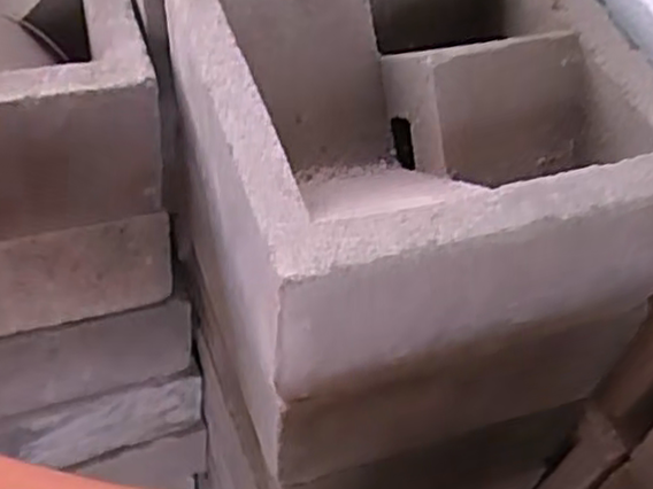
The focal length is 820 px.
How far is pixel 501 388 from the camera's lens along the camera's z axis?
1.441ft

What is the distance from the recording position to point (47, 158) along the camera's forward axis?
0.43m

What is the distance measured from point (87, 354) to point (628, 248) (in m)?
0.38

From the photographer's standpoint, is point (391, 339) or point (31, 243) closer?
point (391, 339)

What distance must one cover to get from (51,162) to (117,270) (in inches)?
4.11

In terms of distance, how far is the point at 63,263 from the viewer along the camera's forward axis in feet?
1.63

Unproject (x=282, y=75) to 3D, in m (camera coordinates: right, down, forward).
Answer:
(-0.022, -0.083, 0.413)

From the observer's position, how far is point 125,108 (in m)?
0.42

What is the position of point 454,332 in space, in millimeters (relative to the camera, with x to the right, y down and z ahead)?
(57, 40, 370)

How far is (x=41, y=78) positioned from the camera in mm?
404

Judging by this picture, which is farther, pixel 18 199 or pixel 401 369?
pixel 18 199

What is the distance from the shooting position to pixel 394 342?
1.179 ft

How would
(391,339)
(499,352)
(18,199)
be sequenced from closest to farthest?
(391,339) → (499,352) → (18,199)

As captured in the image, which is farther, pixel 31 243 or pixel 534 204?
pixel 31 243

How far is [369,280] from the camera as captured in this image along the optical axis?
12.24 inches

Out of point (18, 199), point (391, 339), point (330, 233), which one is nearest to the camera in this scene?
point (330, 233)

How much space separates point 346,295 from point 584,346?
0.17 m

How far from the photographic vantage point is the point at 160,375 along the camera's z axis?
63.5 centimetres

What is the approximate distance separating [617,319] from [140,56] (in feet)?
0.91

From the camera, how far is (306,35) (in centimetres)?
41.6

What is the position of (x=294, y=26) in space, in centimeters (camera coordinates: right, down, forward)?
(-1.6, -10.7, 41.4)

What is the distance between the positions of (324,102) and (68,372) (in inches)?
11.64

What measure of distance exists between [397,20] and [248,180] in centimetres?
19.2
